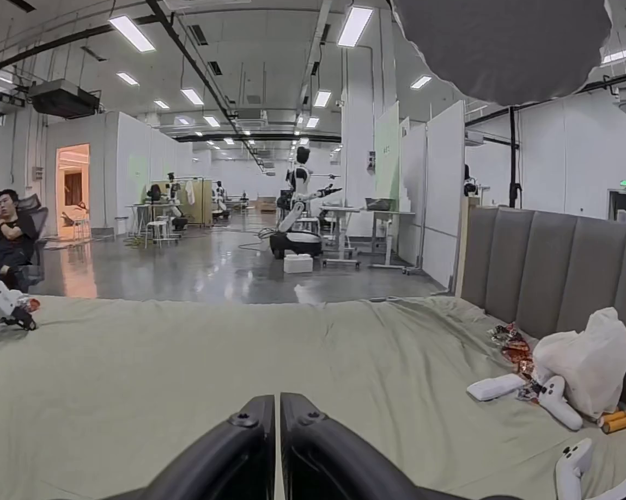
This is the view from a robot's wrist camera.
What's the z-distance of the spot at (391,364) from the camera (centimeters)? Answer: 64.0 centimeters.
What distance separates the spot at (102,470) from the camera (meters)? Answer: 0.276 meters.
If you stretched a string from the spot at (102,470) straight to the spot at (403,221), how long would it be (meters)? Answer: 4.189 meters.
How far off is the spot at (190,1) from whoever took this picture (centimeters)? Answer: 270.9 centimeters.
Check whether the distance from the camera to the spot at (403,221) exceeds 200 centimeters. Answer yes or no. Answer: Yes.
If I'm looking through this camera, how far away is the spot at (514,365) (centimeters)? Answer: 59.3 centimeters.
